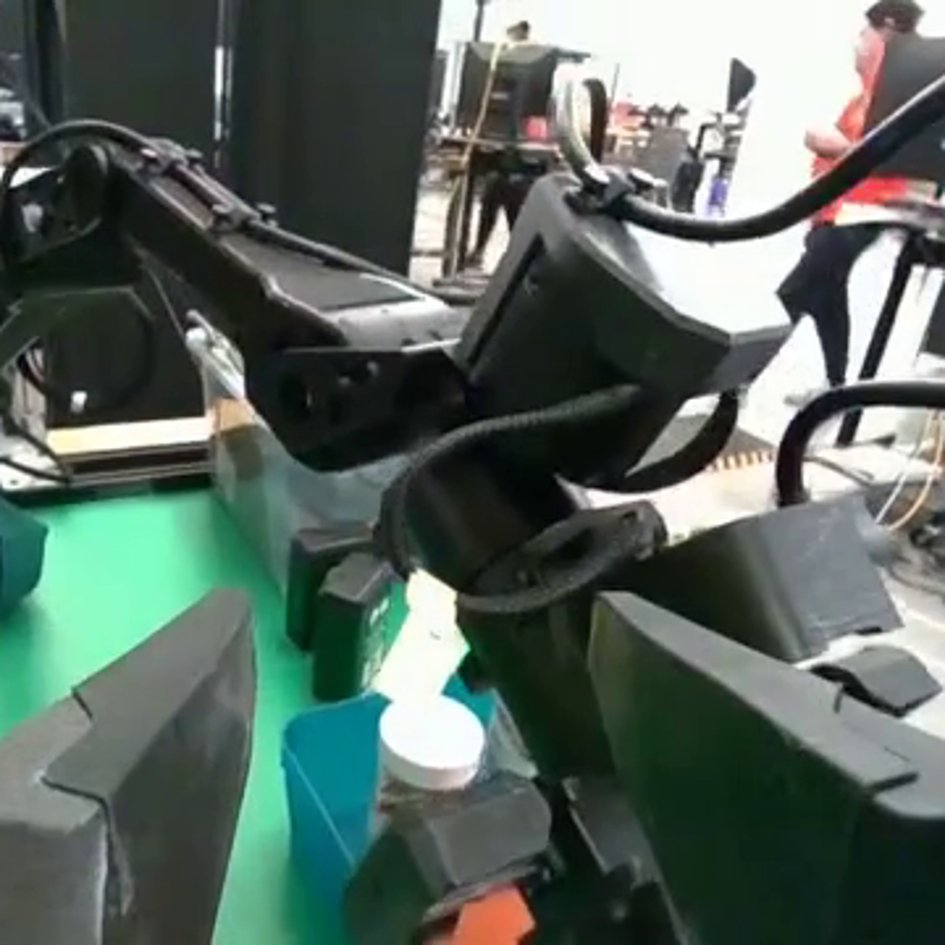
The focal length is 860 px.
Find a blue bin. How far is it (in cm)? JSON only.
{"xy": [329, 738], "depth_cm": 44.9}
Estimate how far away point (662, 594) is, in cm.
20.9
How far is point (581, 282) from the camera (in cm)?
22.0
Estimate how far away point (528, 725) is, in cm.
24.2
